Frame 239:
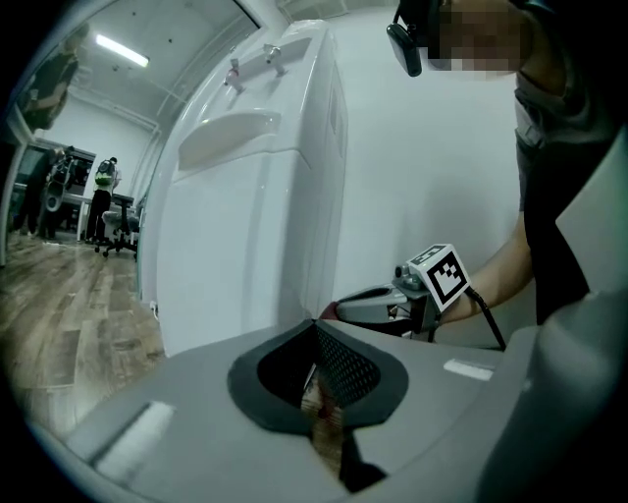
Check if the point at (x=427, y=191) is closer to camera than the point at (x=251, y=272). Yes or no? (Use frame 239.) No
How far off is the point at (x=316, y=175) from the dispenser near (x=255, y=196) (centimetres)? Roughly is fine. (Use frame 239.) 9 cm
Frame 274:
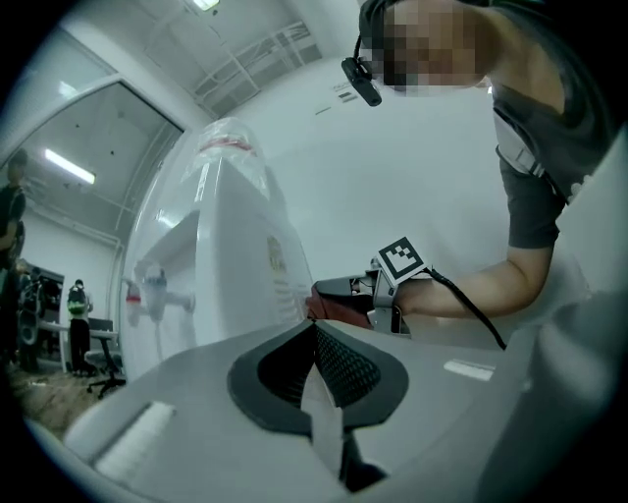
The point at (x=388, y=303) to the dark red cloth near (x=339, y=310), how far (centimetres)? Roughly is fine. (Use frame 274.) 9 cm
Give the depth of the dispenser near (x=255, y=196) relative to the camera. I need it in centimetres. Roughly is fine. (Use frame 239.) 14 cm
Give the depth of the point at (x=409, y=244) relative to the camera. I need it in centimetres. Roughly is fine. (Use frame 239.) 33 cm
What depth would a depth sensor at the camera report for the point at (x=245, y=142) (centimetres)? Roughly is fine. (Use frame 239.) 15 cm
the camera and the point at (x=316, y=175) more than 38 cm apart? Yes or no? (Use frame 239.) No
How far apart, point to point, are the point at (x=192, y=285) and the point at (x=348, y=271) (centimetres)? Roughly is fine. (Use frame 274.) 31 cm
